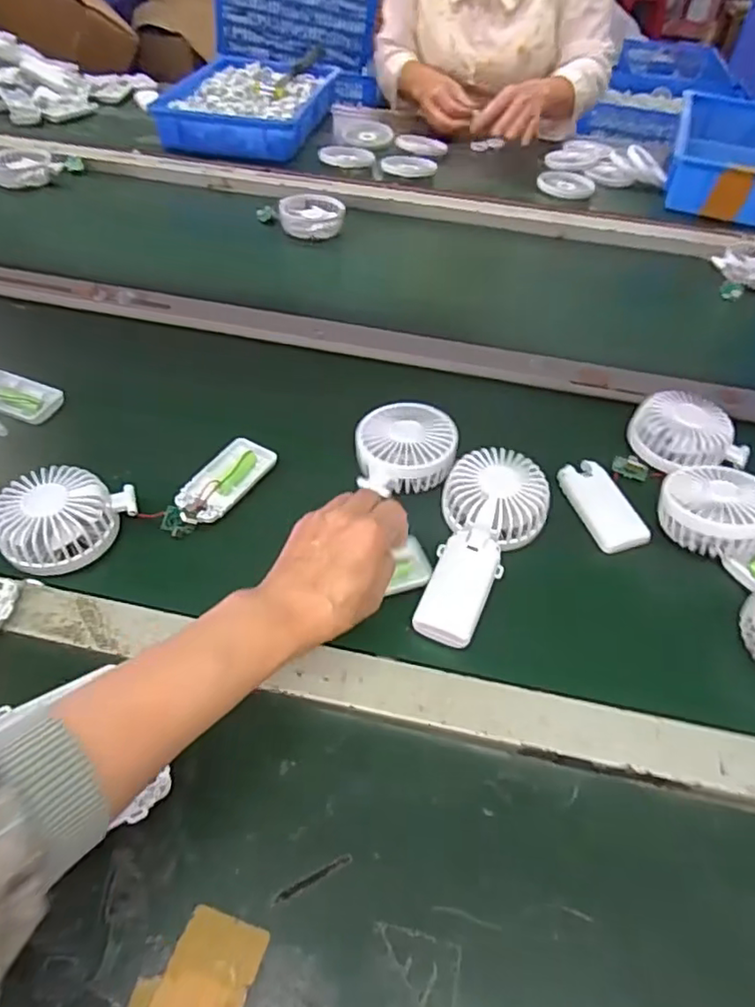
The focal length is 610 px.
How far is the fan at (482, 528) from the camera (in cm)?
49.3
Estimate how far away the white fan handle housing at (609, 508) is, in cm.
54.9
